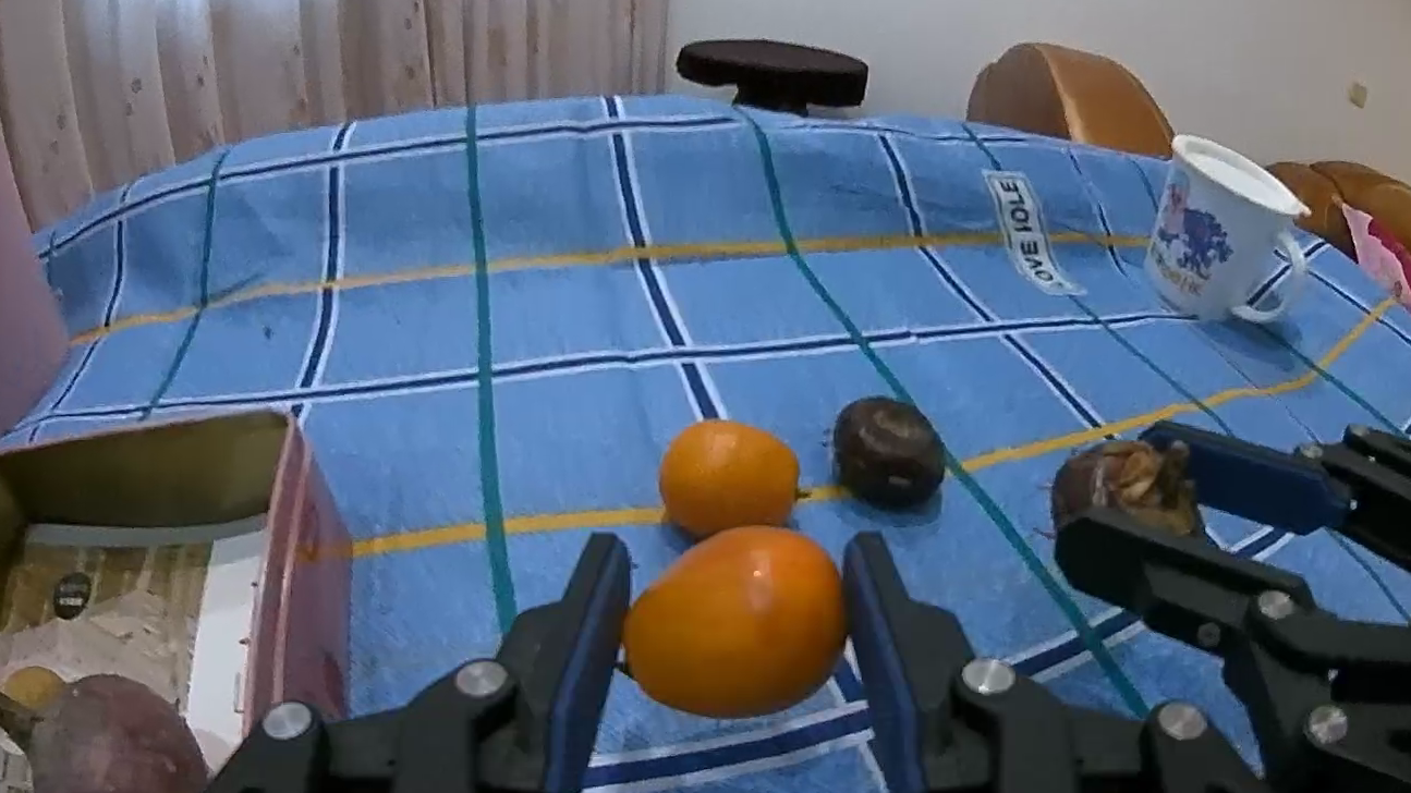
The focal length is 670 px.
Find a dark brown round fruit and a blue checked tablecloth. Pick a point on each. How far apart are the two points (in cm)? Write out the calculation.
Dark brown round fruit: pixel (887, 450), depth ≈ 19.9 cm
Blue checked tablecloth: pixel (536, 314), depth ≈ 27.8 cm
Offset across the image ≈ 14.1 cm
Depth offset = 27.8 - 19.9 = 7.9 cm
Total distance = √(offset across the image² + depth offset²) = √(14.1² + 7.9²) = 16.2 cm
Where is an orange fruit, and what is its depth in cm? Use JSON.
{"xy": [738, 619], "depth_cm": 10.1}
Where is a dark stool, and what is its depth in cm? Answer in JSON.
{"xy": [770, 69], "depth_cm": 182.5}
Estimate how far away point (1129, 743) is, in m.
0.065
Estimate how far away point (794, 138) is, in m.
0.348
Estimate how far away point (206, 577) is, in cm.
14.9
